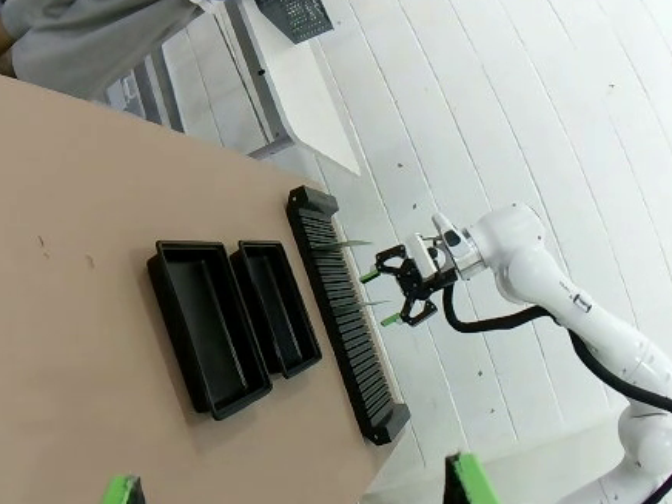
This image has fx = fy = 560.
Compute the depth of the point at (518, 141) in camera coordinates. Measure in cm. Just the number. 205.1
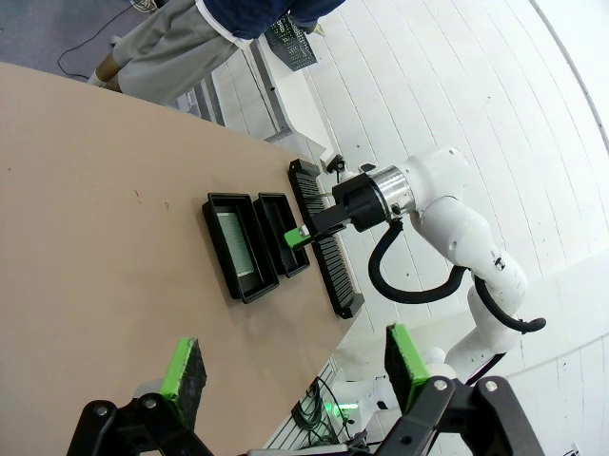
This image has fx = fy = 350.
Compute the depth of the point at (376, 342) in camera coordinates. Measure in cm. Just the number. 214.9
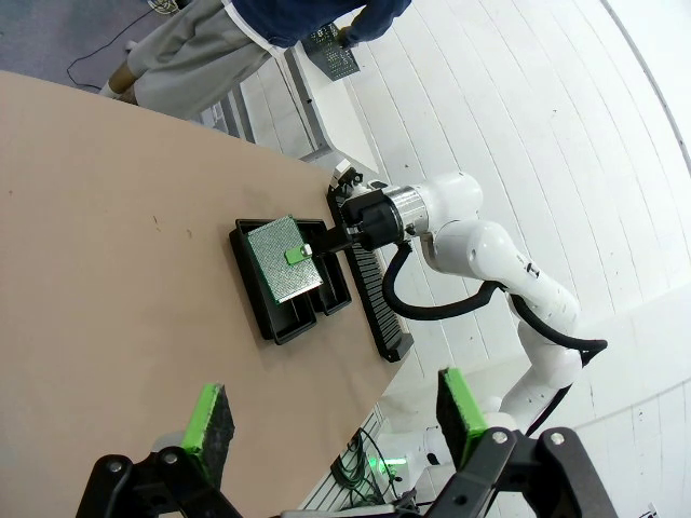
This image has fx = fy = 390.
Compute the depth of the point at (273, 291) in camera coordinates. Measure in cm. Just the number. 56.2
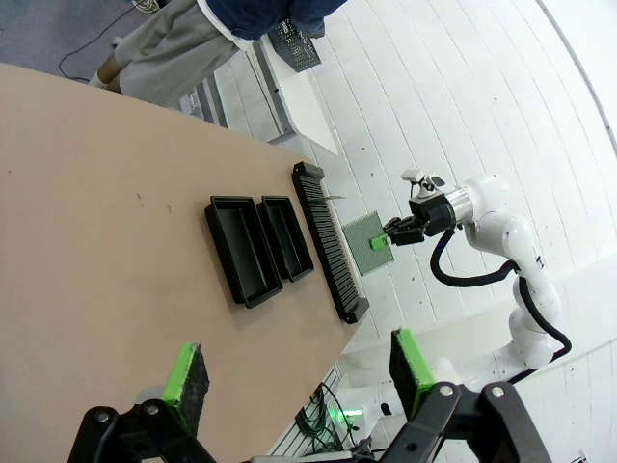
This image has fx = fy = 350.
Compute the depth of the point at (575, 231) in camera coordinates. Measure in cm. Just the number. 164.7
